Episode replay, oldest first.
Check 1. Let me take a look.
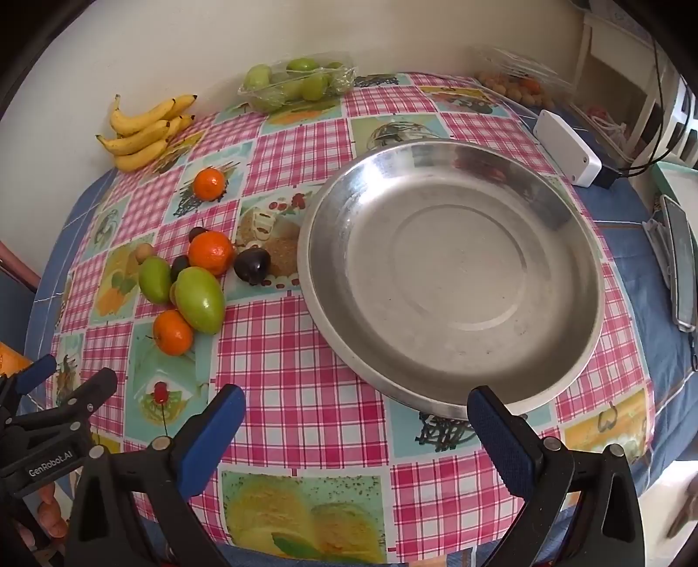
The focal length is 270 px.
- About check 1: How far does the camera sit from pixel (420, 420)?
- Maybe 15.5 cm.
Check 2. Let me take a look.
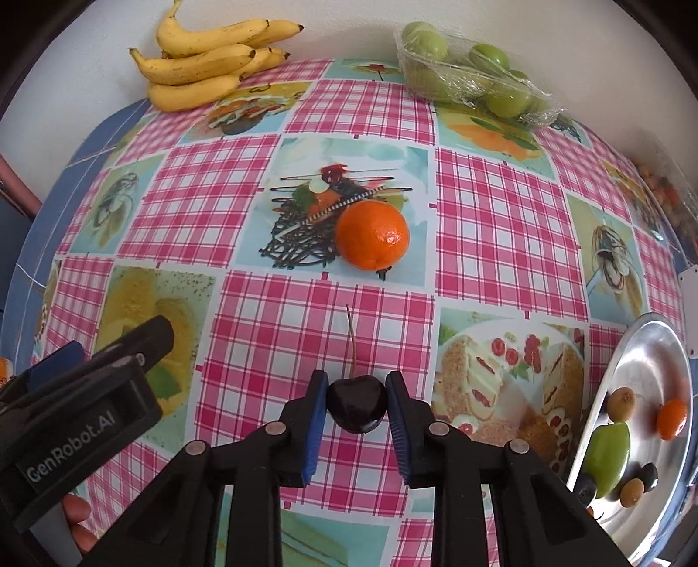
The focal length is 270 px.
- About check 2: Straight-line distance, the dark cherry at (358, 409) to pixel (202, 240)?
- I'd say 14.7 cm.
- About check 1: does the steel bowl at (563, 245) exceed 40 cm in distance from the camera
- No.
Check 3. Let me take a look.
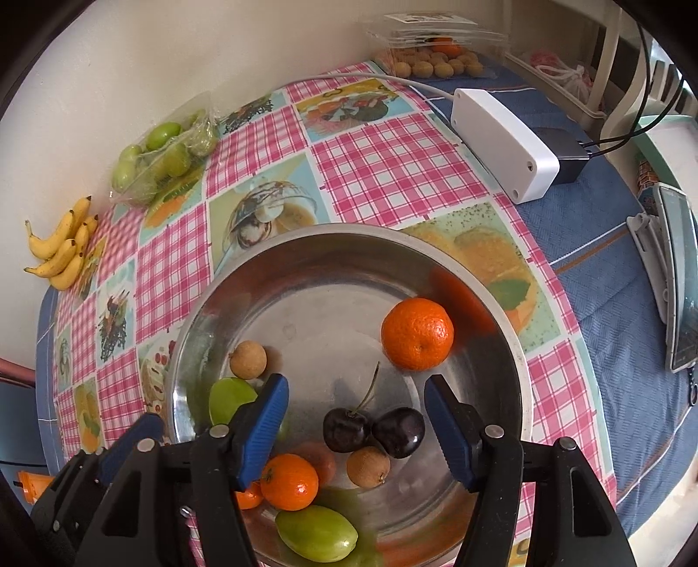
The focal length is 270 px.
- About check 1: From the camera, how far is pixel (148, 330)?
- I'd say 20.6 cm.
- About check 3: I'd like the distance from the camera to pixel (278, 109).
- About 27.8 cm.
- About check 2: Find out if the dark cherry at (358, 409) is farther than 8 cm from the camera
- Yes.
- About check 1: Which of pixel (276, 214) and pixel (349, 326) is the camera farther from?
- Pixel (276, 214) is further.
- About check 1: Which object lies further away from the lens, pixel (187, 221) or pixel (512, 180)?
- Pixel (187, 221) is further away.
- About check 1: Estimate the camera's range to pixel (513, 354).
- 16.3 cm, roughly.
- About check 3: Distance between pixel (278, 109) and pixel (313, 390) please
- I'd say 34.6 cm.
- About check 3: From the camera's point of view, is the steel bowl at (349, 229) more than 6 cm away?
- Yes.
